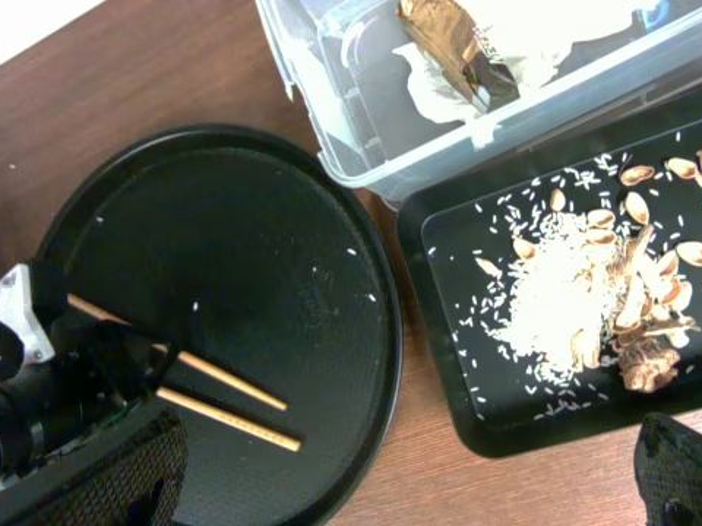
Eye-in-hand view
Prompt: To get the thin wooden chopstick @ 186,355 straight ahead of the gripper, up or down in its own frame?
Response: down

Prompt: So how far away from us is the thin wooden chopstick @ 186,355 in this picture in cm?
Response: 40.5

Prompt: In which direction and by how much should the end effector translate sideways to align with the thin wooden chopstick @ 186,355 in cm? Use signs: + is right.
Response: -19.2

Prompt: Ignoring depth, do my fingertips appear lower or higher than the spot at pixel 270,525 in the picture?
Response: higher

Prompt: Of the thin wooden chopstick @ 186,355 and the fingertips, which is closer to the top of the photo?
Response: the thin wooden chopstick @ 186,355

